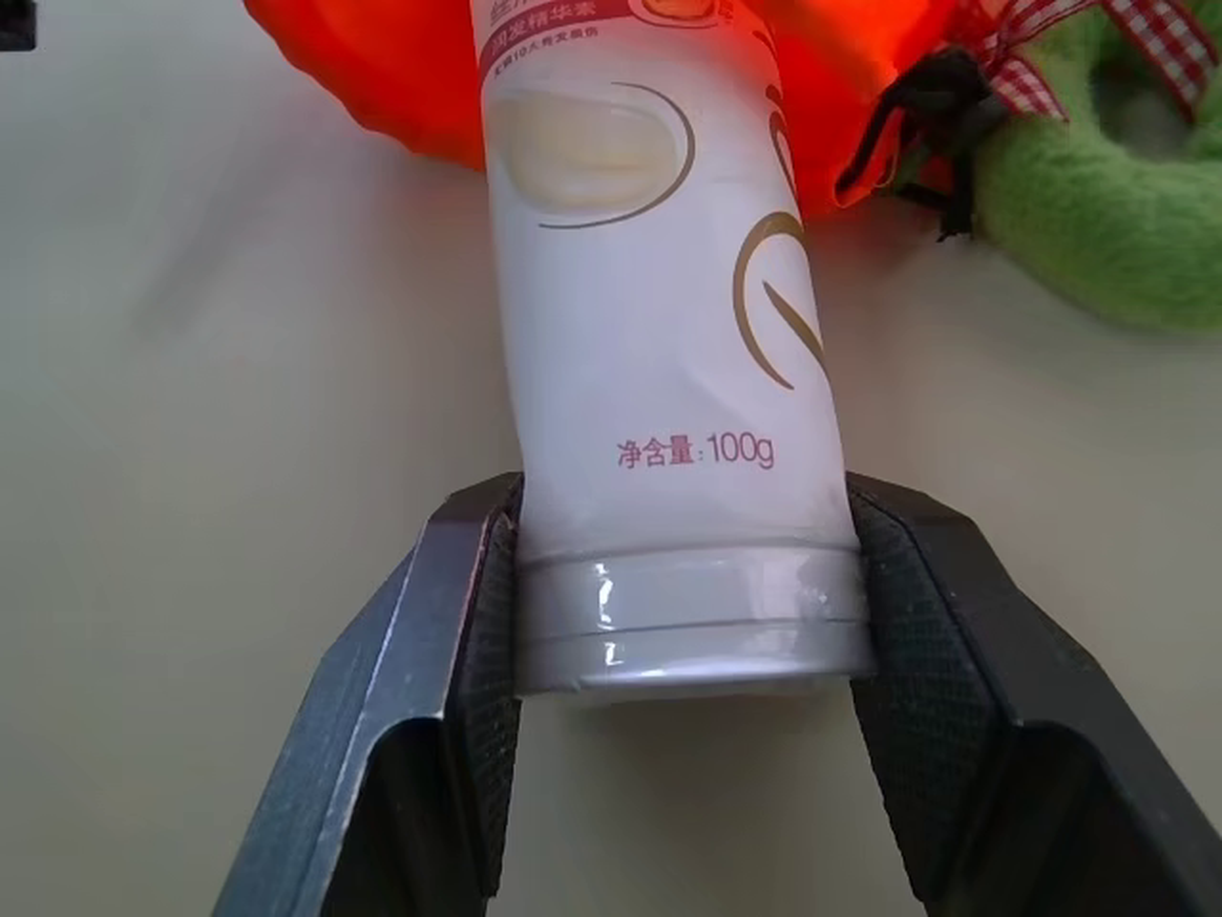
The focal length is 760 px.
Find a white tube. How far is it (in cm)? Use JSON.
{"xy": [690, 543], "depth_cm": 7.7}
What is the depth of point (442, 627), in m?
0.066
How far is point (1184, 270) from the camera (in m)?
0.110
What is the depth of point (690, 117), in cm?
9.8
